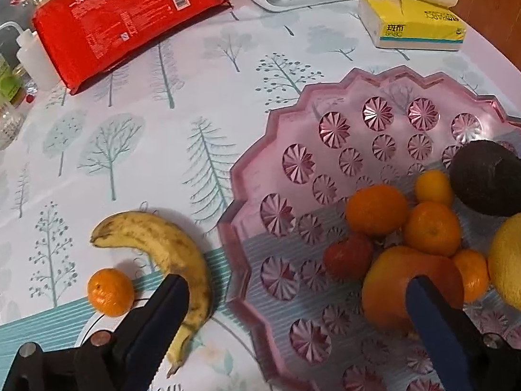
Would a rightward swipe starting at the small red fruit at x=347, y=259, as seen by the camera, head toward the banana?
=> no
From the camera's own point of view, is the pink scalloped fruit tray at x=355, y=133 toward its left or right?
=> right
If the robot visits the banana first and then the yellow tissue pack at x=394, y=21, which way does it travel between them, right or left?
=> right
If the arm drove the camera straight at either of the yellow tissue pack or the small red fruit at x=347, y=259 at the same speed, which would leave less time to stop before impact?
=> the small red fruit
Turn the image a quarter turn anticlockwise: which of the small red fruit at x=347, y=259 or the yellow tissue pack is then nearer the right-hand edge?
=> the small red fruit
